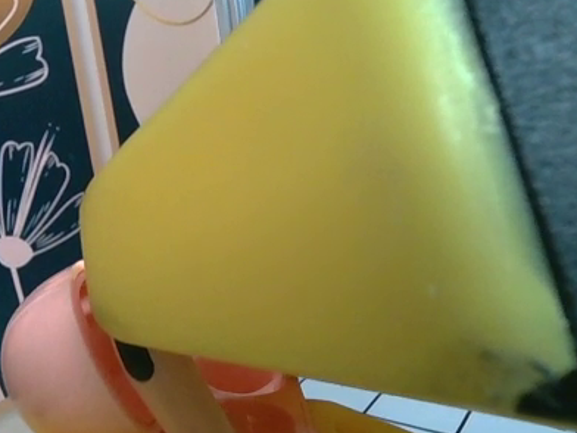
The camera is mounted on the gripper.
Compute the depth of the salmon earbud at x=196, y=420 in camera coordinates.
A) 0.125 meters
B) 0.064 meters
Answer:
B
Looking at this photo, would you say the spot at pixel x=458, y=28 is nearer to the camera than the spot at pixel x=68, y=127?
A) Yes
B) No
Answer:
A
what's the real distance the salmon earbud at x=196, y=420 to the spot at pixel x=421, y=417
A) 0.625 meters
B) 0.926 meters
C) 0.285 meters
D) 0.422 meters
Answer:
A
Is the separation between the spot at pixel x=115, y=19 and the camera under 0.9 meters?
A) No
B) Yes
Answer:
B
Relative to the camera, is the spot at pixel x=136, y=410 nearer than the spot at pixel x=90, y=143?
A) Yes
B) No
Answer:
A
